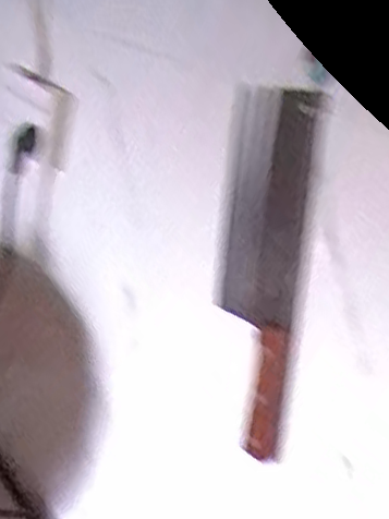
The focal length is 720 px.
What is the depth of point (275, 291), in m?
0.580
